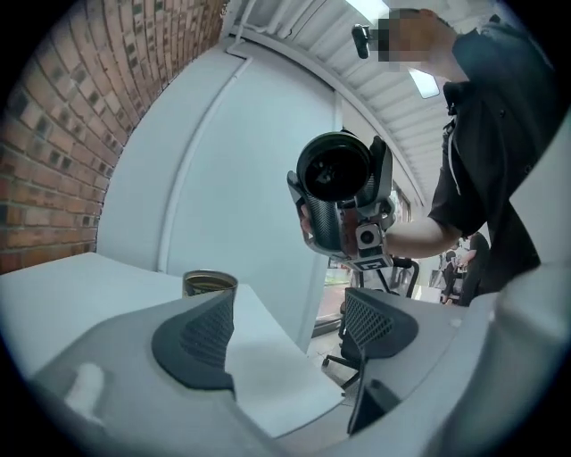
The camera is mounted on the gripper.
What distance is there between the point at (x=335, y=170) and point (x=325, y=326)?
around 169.7 centimetres
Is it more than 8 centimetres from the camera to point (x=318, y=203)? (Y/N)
Y
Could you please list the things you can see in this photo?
I can see gripper jaws, a white table, a small round container, a brick wall, a handheld device, a chair and people in dark clothing.
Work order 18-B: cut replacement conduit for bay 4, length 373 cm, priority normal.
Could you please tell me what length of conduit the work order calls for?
373 cm
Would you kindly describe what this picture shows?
A wide-angle view from between two gripper jaws shows an indoor workspace where someone in dark clothing holds up a device with a round lens beside a white table.
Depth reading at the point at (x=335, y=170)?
around 14.0 centimetres
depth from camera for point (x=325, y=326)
around 127.2 centimetres
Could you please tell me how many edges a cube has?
12 edges
